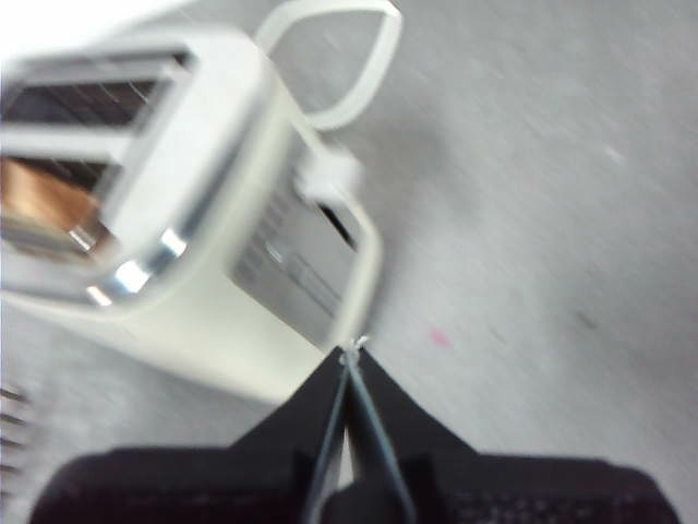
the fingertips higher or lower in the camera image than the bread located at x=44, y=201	Lower.
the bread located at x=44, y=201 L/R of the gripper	Left.
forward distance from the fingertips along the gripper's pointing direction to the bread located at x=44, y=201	89 mm.
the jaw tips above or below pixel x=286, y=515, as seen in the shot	Above.
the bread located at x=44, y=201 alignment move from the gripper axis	132 mm to the left, 20 mm up.
